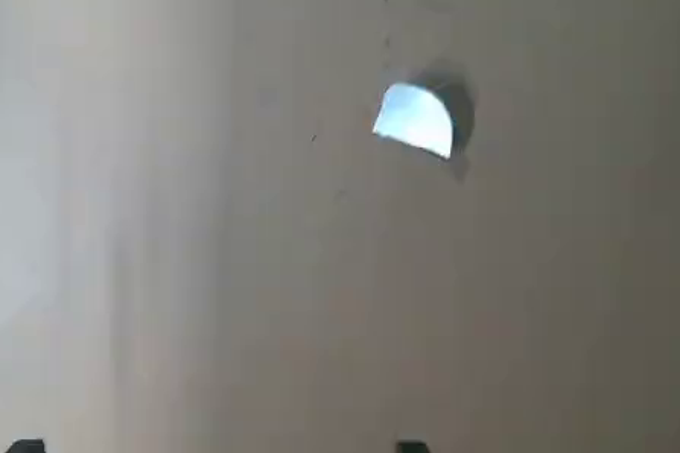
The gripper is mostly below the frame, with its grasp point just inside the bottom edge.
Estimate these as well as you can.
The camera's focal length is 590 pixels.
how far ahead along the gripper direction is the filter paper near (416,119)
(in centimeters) 36.4
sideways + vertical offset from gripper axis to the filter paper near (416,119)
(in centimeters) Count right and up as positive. 14.3, 11.8
